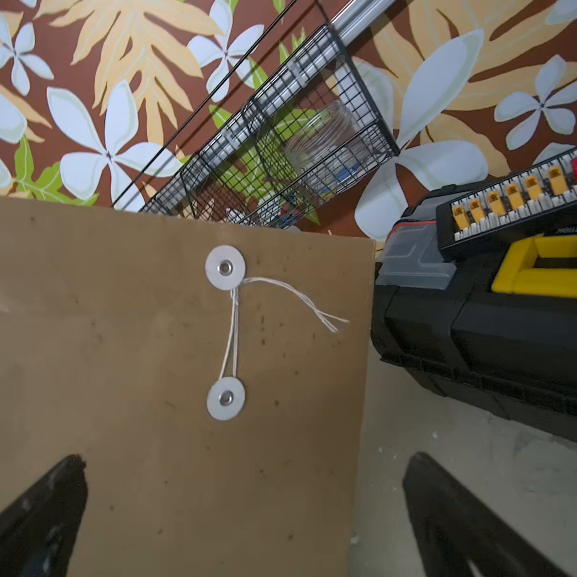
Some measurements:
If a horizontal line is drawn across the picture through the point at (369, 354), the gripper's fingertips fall below it.
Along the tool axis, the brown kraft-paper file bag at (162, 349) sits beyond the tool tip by 7 centimeters.
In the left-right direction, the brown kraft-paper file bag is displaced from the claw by 4 centimeters left.
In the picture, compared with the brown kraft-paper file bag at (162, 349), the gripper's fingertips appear lower.
